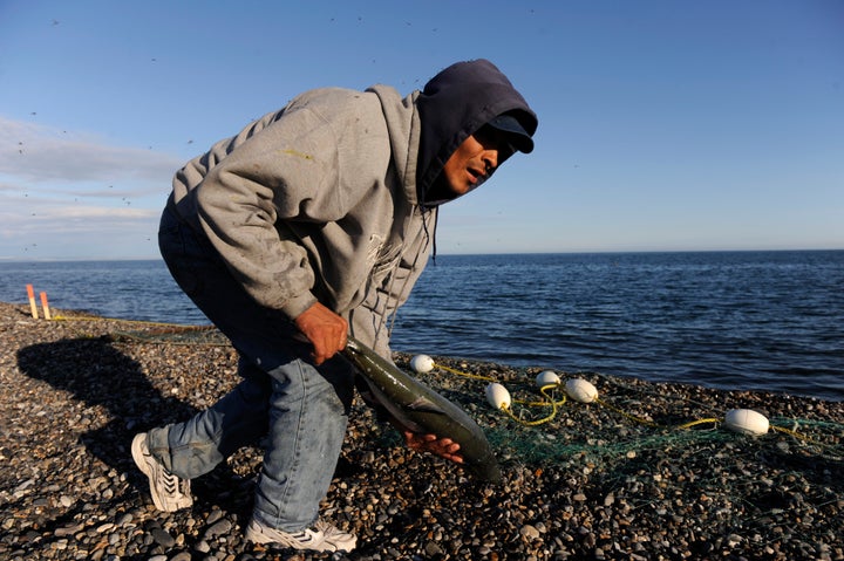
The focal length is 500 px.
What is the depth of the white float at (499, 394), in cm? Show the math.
Opposite edges: (498, 383), (498, 410)
Physical span ~ 29.9 cm
Span in pixels = 410 - 383 = 27 px
Distance = focal length * physical span / span in pixels = 500 * 29.9 / 27 = 553.7 cm
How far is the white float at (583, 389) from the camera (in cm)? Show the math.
Opposite edges: (565, 383), (598, 398)
Physical span ~ 42.2 cm
Span in pixels = sqrt((598 - 565)**2 + (398 - 383)**2) = 36 px
Distance = focal length * physical span / span in pixels = 500 * 42.2 / 36 = 586.1 cm
